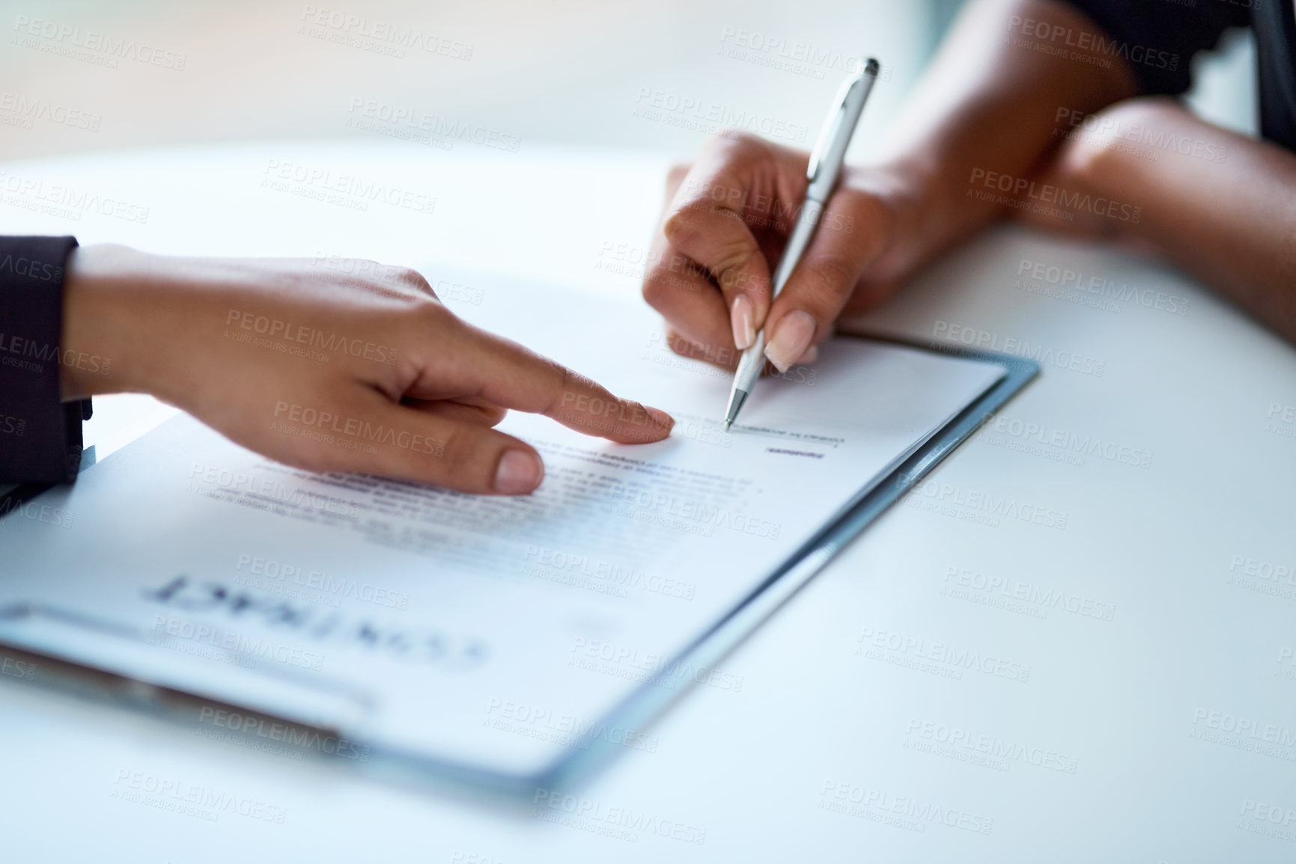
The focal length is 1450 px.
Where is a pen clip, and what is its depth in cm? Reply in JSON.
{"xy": [829, 129], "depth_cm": 48.1}
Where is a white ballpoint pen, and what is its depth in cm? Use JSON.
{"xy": [808, 215], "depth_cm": 47.2}
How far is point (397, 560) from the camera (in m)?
0.365
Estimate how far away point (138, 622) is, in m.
0.342
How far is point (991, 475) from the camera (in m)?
0.408
